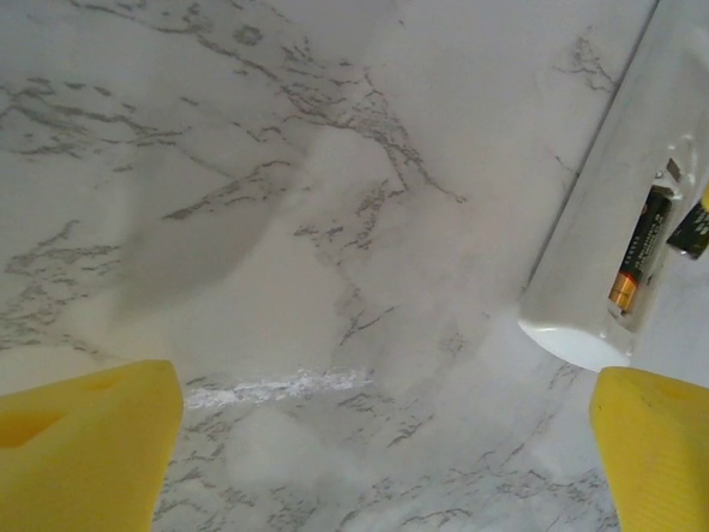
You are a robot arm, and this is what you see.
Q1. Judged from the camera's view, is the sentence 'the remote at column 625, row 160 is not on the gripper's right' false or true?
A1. false

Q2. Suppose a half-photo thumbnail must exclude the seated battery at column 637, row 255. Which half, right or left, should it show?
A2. left

